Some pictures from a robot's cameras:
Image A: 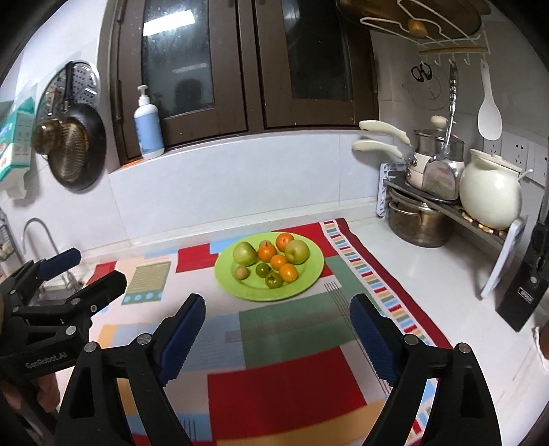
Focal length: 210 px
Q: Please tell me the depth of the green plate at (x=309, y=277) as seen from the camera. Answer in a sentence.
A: Looking through the camera, the green plate at (x=309, y=277) is about 14.8 in away.
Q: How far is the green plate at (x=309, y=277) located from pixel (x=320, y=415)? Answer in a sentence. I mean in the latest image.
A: The estimated distance from pixel (x=320, y=415) to the green plate at (x=309, y=277) is 9.4 in.
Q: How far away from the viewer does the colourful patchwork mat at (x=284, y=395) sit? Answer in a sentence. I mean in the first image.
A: Measured from the camera, the colourful patchwork mat at (x=284, y=395) is 8.2 in away.
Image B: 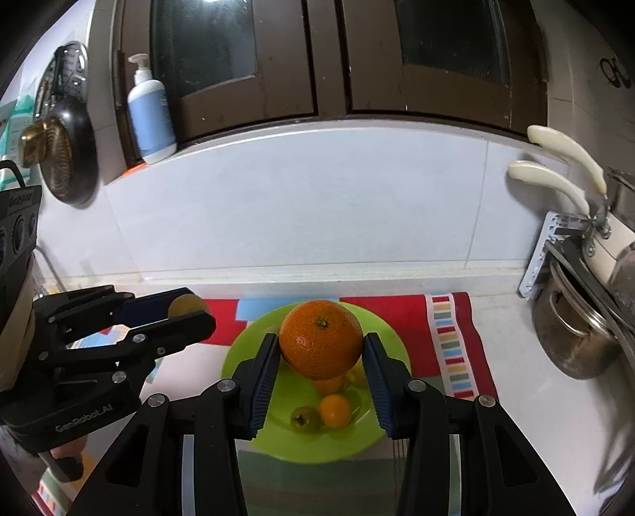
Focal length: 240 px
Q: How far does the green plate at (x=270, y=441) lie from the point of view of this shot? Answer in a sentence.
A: Along the camera's viewing axis, the green plate at (x=270, y=441) is 7.8 in out.
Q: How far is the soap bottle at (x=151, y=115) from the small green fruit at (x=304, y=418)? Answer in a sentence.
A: The direct distance between the soap bottle at (x=151, y=115) and the small green fruit at (x=304, y=418) works out to 16.8 in.
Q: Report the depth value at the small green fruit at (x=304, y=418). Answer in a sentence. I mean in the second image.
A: Along the camera's viewing axis, the small green fruit at (x=304, y=418) is 8.1 in out.
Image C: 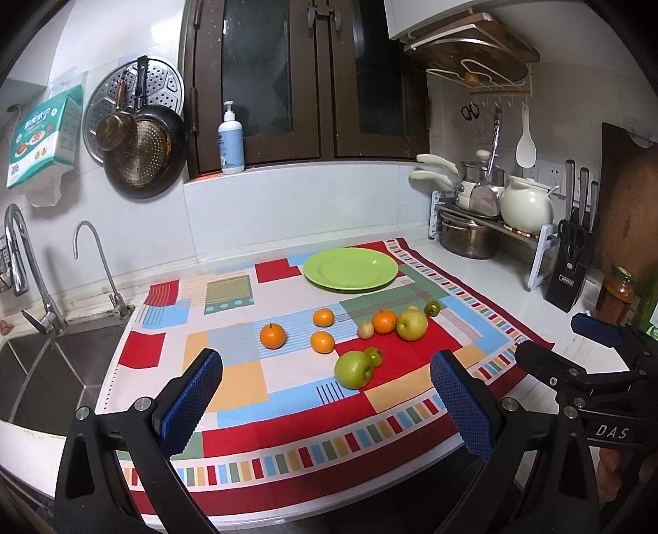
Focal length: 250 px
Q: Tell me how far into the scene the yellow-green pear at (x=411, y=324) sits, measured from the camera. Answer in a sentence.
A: The estimated depth of the yellow-green pear at (x=411, y=324) from the camera is 14.2 in.
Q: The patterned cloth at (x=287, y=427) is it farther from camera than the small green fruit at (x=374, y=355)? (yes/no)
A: no
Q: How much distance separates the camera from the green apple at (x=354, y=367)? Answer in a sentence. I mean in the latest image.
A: The distance between the lens and the green apple at (x=354, y=367) is 11.4 in.
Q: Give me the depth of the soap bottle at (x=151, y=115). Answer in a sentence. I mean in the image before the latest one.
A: Relative to the camera, the soap bottle at (x=151, y=115) sits at a depth of 9.0 in.
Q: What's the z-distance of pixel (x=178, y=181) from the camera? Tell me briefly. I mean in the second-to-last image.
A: The range from the camera to pixel (x=178, y=181) is 11.1 in.
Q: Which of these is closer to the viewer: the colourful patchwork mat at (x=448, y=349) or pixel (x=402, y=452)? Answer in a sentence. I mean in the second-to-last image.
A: Comparing the colourful patchwork mat at (x=448, y=349) and pixel (x=402, y=452), the smaller distance from the camera belongs to pixel (x=402, y=452).
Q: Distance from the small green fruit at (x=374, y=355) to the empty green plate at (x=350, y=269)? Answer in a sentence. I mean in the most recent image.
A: Measured point to point, the empty green plate at (x=350, y=269) and the small green fruit at (x=374, y=355) are 12.0 in apart.
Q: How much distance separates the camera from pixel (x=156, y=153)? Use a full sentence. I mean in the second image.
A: The distance from the camera to pixel (x=156, y=153) comes out to 10.5 in.
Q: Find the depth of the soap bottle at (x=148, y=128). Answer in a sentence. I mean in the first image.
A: Measured from the camera, the soap bottle at (x=148, y=128) is 14.7 in away.
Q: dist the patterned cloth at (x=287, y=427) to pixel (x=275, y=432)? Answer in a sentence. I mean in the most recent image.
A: The direct distance between the patterned cloth at (x=287, y=427) and pixel (x=275, y=432) works out to 0.6 in.
